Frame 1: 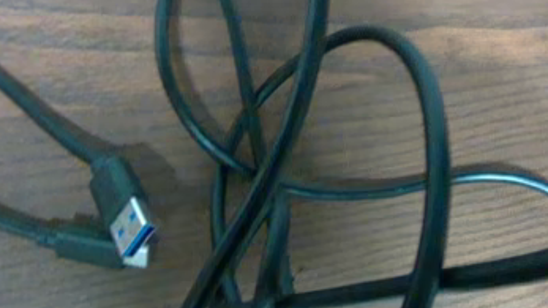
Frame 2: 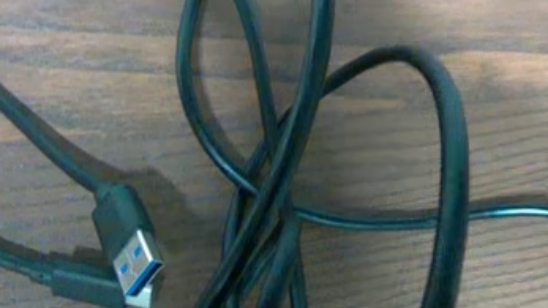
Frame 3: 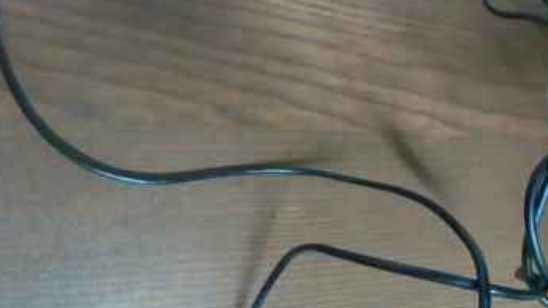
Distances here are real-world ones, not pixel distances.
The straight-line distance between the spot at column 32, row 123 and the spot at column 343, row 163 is 185 mm.
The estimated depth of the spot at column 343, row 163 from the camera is 352 mm.
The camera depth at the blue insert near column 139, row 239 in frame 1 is 162 mm.
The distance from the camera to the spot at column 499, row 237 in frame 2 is 168 mm.
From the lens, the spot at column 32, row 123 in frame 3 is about 285 mm away.
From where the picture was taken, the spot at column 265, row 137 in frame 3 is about 333 mm away.
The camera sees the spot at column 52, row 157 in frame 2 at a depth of 166 mm.
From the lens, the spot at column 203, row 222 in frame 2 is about 163 mm away.
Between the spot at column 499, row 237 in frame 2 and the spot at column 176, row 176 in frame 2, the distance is 111 mm.
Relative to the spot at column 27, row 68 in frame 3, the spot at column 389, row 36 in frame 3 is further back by 94 mm.
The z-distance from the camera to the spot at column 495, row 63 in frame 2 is 191 mm.
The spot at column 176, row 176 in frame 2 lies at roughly 167 mm from the camera.
